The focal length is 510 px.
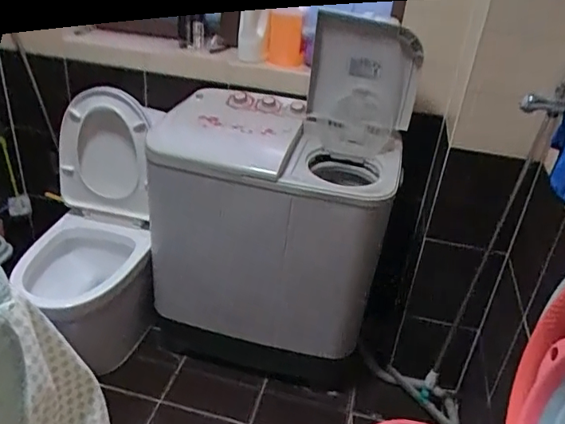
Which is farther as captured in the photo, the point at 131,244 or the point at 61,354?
the point at 131,244

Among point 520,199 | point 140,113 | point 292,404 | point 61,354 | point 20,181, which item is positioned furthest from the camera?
point 20,181

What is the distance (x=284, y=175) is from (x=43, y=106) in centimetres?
115.9

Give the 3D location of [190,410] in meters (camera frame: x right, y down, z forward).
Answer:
(-0.320, 0.691, 1.791)

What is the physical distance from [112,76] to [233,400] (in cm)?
123.5

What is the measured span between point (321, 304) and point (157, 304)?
1.912 feet

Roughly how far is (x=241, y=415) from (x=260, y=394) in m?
0.098

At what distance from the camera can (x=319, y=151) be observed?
5.516 feet

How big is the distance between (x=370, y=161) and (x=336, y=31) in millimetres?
429

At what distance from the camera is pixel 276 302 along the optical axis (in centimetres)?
181.8

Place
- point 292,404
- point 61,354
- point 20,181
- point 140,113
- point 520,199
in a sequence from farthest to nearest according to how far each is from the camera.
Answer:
1. point 20,181
2. point 292,404
3. point 140,113
4. point 520,199
5. point 61,354

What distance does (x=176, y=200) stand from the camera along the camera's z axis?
5.316ft

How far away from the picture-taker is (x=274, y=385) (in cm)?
190.1

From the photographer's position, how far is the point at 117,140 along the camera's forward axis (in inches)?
67.02

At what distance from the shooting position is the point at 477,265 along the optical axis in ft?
5.704

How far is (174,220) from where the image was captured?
1.678 m

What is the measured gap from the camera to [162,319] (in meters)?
1.851

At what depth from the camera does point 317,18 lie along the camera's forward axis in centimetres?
174.1

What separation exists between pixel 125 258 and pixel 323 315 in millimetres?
768

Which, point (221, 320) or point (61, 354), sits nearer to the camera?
point (61, 354)

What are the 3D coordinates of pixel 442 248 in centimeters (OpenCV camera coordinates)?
(54.9, 12.4, 175.6)

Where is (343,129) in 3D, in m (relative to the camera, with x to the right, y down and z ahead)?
(0.203, -0.277, 1.726)
